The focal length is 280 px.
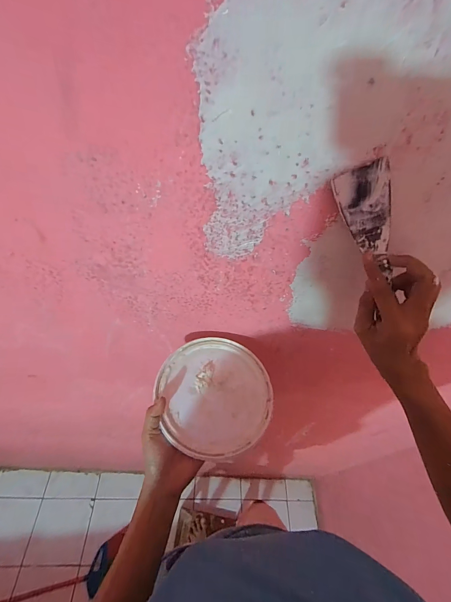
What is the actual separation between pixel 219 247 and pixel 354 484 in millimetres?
1791

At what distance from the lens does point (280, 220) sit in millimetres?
314

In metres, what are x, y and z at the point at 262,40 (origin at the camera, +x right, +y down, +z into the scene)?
(0.025, -0.180, 0.196)

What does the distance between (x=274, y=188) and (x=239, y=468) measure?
69.46 inches

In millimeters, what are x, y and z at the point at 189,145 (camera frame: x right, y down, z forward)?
(-32, -139, 254)

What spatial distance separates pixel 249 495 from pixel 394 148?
2.18 metres

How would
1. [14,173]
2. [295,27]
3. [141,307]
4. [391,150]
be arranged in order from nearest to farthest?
1. [295,27]
2. [391,150]
3. [14,173]
4. [141,307]

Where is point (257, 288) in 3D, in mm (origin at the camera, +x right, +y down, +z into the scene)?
(46, -18, 405)

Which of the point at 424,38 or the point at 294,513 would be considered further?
the point at 294,513

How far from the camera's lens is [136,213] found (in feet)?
1.02

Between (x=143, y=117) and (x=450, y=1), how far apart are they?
0.22 metres

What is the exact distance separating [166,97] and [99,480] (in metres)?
2.24

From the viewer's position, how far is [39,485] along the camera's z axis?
1821 millimetres

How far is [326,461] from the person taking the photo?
170.5 cm

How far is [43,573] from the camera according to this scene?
1598 millimetres

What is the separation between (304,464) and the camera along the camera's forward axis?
1786 millimetres

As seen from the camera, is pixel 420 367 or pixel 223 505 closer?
pixel 420 367

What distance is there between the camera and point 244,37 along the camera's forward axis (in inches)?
7.70

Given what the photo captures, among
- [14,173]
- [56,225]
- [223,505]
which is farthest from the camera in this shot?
[223,505]

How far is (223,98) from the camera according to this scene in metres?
0.23

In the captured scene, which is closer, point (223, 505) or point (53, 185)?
point (53, 185)

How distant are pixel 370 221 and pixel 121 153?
0.821 feet

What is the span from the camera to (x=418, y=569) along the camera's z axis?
132.5 cm
